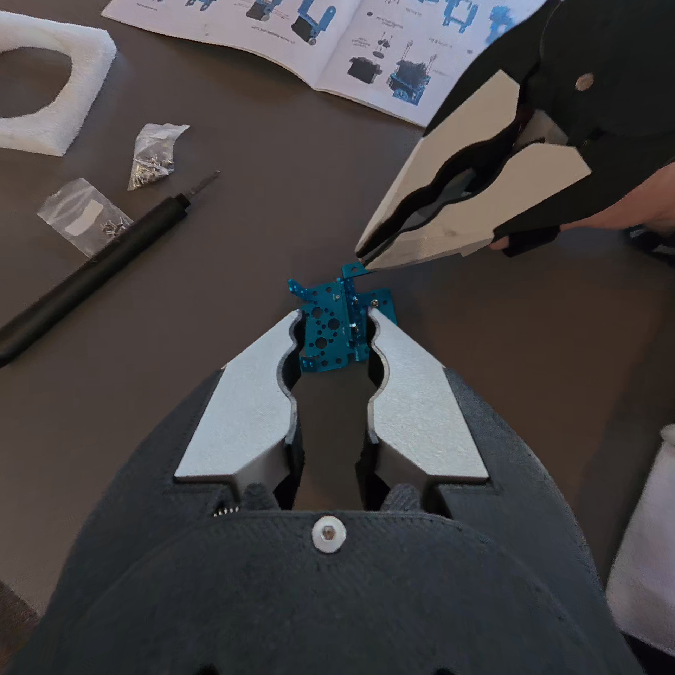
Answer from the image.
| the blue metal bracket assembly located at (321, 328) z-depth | 18.7 cm. |
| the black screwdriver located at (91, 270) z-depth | 18.4 cm. |
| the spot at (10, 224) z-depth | 20.5 cm. |
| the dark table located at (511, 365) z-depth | 19.3 cm. |
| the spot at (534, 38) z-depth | 12.4 cm. |
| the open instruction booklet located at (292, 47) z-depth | 23.6 cm. |
